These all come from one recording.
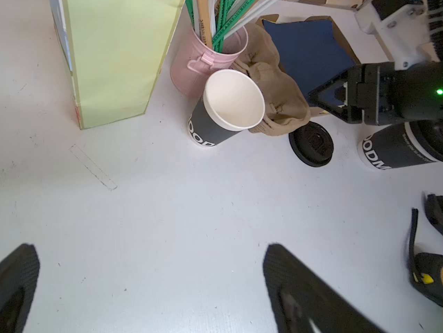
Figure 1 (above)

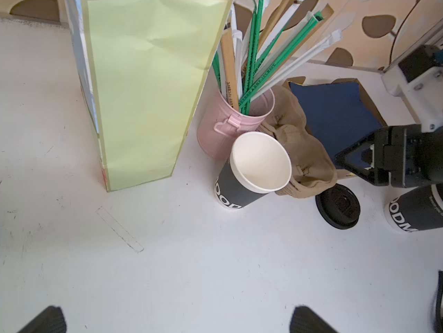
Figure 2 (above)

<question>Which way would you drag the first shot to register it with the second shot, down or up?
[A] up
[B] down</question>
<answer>[B] down</answer>
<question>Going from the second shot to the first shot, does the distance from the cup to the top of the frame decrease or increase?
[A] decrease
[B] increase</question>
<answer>[A] decrease</answer>
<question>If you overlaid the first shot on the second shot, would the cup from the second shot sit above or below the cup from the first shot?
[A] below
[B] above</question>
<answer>[A] below</answer>
